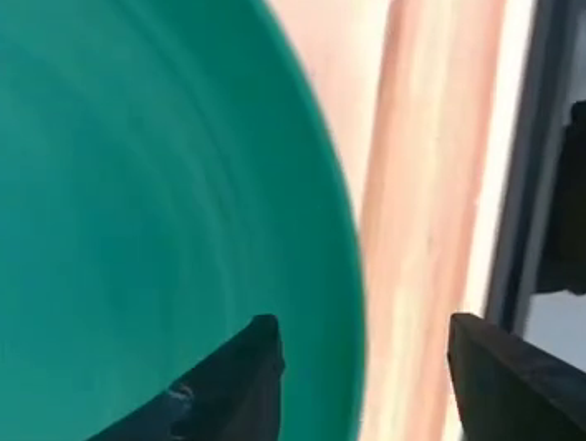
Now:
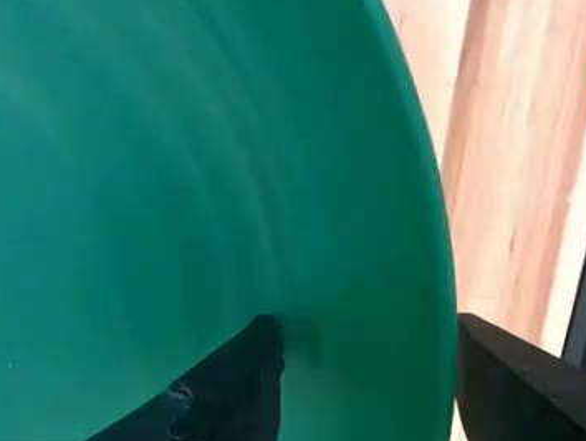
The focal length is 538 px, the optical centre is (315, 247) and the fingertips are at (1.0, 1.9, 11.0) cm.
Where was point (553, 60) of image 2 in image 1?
[454, 87]
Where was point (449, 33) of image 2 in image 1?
[367, 67]
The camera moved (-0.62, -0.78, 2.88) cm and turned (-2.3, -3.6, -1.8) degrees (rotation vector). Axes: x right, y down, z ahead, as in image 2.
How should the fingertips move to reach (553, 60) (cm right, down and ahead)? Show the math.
Match in image 1: (454, 87)
Lens distortion: small
Corrected for the turn = (454, 87) rotated by (2.3, 3.6, 1.8) degrees = (498, 65)
Disparity in x = 498 − 553 = -55 px
Pixels from centre = 498 − 315 = 183 px
Depth = (focal length × move right − pixels from centre × move ahead) / disparity = (538 × (-0.62) − 183 × 2.88) / (-55) = (-333.56 − 527.04) / (-55) = -860.6 / (-55) = 15.6 cm
Right of the camera = (x − centre x) × depth / focal length = (553 − 315) × 15.6 / 538 = 6.9 cm
Down from the camera = (y − centre y) × depth / focal length = (60 − 247) × 15.6 / 538 = -5.4 cm
Offset = (right, down, depth) − fingertips = (6.9, -5.4, 15.6) − (1.0, 1.9, 11.0) = (5.9, -7.3, 4.6) cm
Between the fingers? no
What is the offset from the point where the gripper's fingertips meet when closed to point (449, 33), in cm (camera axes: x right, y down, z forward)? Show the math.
Match in image 1: (367, 67)
Lens distortion: small
Corrected for the turn = (367, 67) rotated by (2.3, 3.6, 1.8) degrees = (409, 43)
Disparity in x = 409 − 449 = -40 px
Pixels from centre = 409 − 315 = 94 px
Depth = (focal length × move right − pixels from centre × move ahead) / disparity = (538 × (-0.62) − 94 × 2.88) / (-40) = (-333.56 − 270.72) / (-40) = -604.28 / (-40) = 15.1 cm
Right of the camera = (x − centre x) × depth / focal length = (449 − 315) × 15.1 / 538 = 3.8 cm
Down from the camera = (y − centre y) × depth / focal length = (33 − 247) × 15.1 / 538 = -6.0 cm
Offset = (right, down, depth) − fingertips = (3.8, -6.0, 15.1) − (1.0, 1.9, 11.0) = (2.8, -7.9, 4.1) cm
Between the fingers? no
